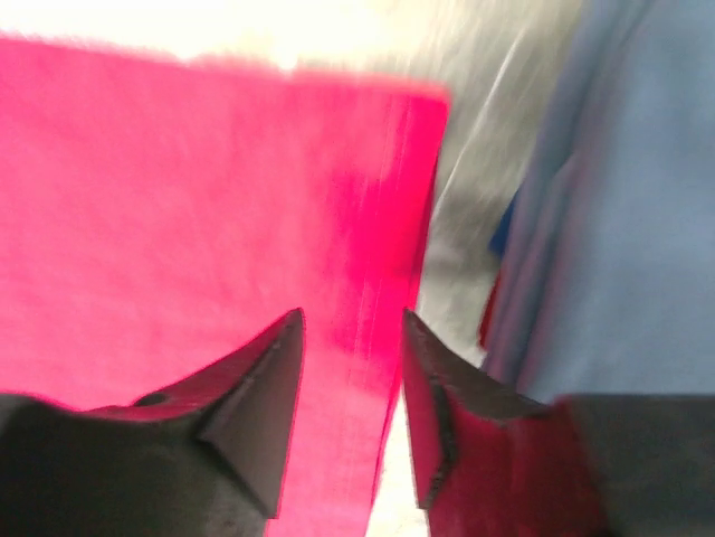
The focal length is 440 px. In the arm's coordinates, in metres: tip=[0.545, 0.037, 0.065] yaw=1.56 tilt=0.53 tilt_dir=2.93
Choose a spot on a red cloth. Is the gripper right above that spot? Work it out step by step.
Red cloth: at (182, 206)
Spot straight below the gripper: (343, 272)
Gap right in the picture ≈ -0.063 m
Gap up in the picture ≈ 0.031 m
Picture right, in the arm's axes = (cos(yaw), sin(yaw)) = (cos(1.56), sin(1.56)) = (0.011, 1.000)
Picture up, in the arm's axes = (-sin(yaw), cos(yaw)) = (-1.000, 0.011)
Move = gap right × picture right + gap up × picture up = -0.063 × (0.011, 1.000) + 0.031 × (-1.000, 0.011) = (-0.032, -0.063) m
Target = tip + move = (0.545, 0.037) + (-0.032, -0.063) = (0.513, -0.026) m
Length of the move = √((-0.032)² + (-0.063)²) = 0.071 m
Lined up (within 0.02 m)? 0.071 ≥ 0.02, so no
